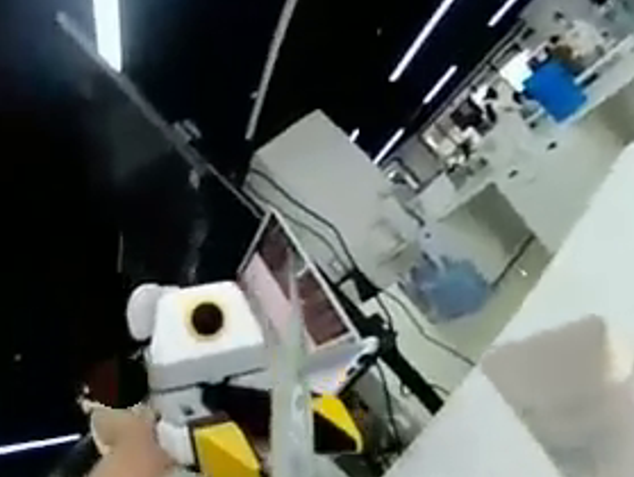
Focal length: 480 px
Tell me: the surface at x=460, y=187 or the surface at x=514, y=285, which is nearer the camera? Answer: surface at x=514, y=285
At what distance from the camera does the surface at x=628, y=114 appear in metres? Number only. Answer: 2.65
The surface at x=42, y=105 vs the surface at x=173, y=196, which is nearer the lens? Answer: surface at x=173, y=196
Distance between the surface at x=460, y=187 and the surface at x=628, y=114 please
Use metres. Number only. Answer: 1.52
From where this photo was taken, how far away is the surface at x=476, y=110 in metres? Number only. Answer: 5.29
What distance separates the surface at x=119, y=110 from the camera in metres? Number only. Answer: 0.61
